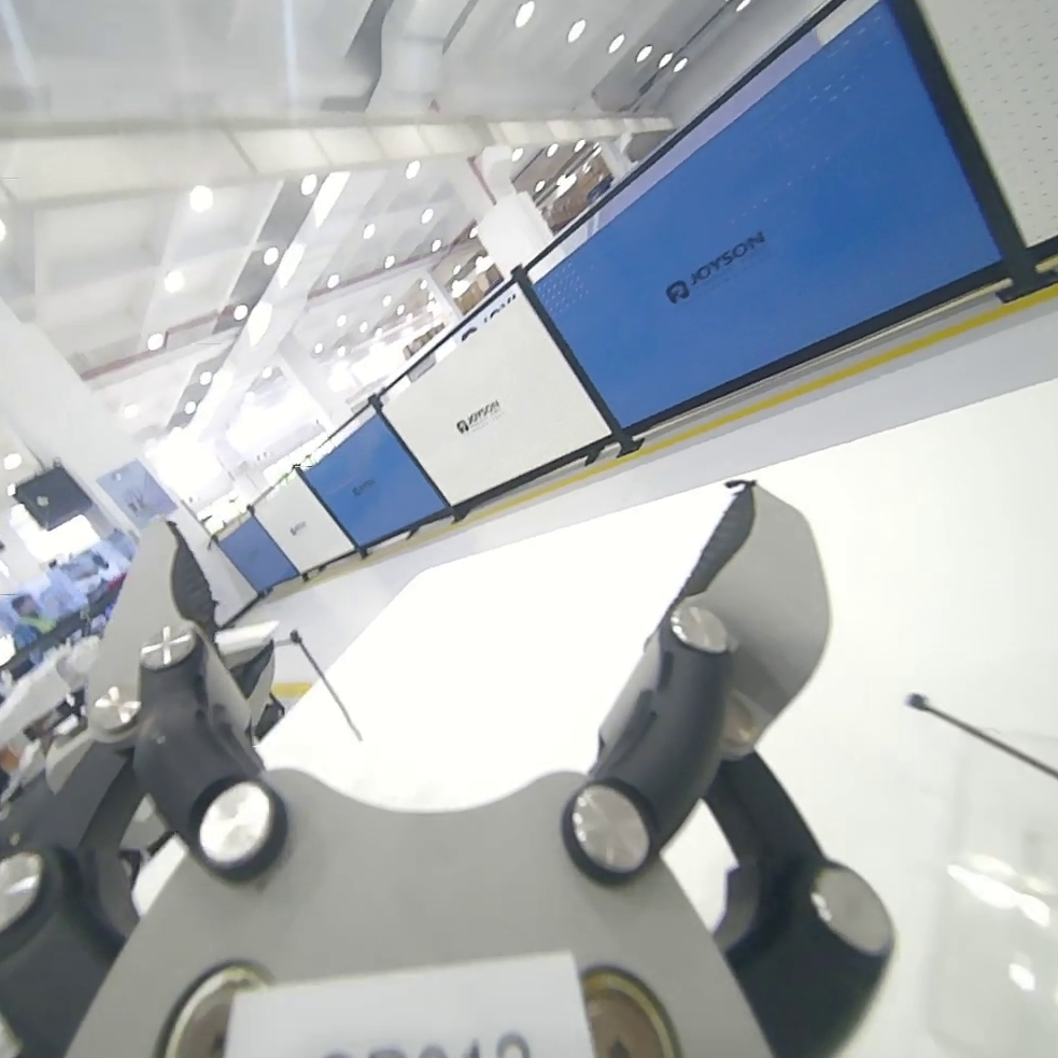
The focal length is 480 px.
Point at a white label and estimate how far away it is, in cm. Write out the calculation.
Location: (502, 1024)
Endpoints: (229, 1021), (586, 1021)
Apparent size = 586 - 229 = 357 px
Physical size ≈ 3.2 cm
Distance from the camera = focal length · physical size / apparent size = 480 · 3.2 / 357 = 4.3 cm
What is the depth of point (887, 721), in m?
0.218
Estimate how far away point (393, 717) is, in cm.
48.5
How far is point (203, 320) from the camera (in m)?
5.087
